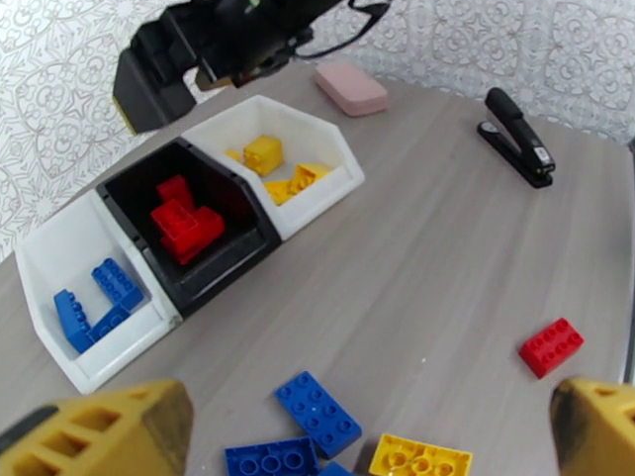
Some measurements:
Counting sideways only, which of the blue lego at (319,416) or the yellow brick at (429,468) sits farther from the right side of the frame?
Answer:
The blue lego.
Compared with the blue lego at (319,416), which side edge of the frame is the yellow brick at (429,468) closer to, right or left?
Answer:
Right.
